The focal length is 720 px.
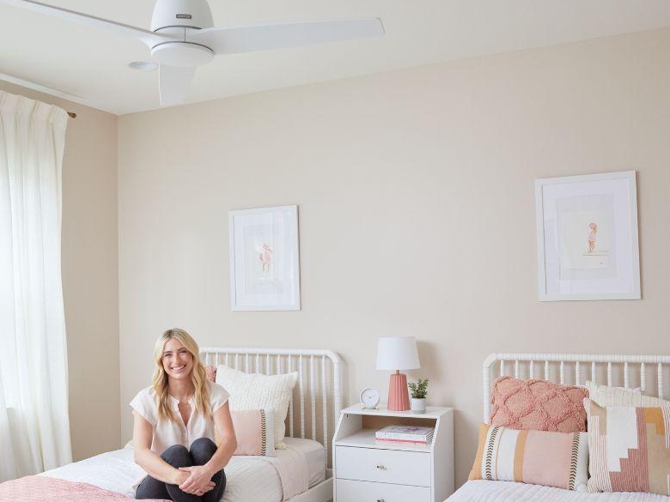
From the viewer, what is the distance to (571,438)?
314 centimetres

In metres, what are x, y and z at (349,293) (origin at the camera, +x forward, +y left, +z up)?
(4.18, -0.08, -0.25)

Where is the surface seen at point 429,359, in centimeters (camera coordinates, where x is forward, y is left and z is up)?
(396, -52, -60)

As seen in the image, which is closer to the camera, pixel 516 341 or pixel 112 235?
pixel 516 341

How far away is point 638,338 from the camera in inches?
139

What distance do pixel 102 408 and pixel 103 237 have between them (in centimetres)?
114

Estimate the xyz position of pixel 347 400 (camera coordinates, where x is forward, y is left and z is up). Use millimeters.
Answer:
(4185, -72, -873)

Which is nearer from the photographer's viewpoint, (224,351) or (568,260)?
(568,260)

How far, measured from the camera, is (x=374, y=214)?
414 cm

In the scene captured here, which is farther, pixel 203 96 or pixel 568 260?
pixel 203 96

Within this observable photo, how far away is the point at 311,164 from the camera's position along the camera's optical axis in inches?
170

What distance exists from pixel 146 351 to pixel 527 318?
2510mm

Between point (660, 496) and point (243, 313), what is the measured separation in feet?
8.35

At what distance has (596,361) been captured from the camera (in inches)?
139

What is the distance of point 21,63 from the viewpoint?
3.92 meters

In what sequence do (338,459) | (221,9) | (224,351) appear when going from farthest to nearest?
1. (224,351)
2. (338,459)
3. (221,9)

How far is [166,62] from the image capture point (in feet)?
7.09

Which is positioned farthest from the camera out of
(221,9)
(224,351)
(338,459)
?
(224,351)

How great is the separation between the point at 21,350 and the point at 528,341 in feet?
9.09

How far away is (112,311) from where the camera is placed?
15.9 ft

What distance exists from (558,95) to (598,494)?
1973 mm

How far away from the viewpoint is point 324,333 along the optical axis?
4.24m

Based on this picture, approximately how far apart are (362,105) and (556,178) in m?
1.18
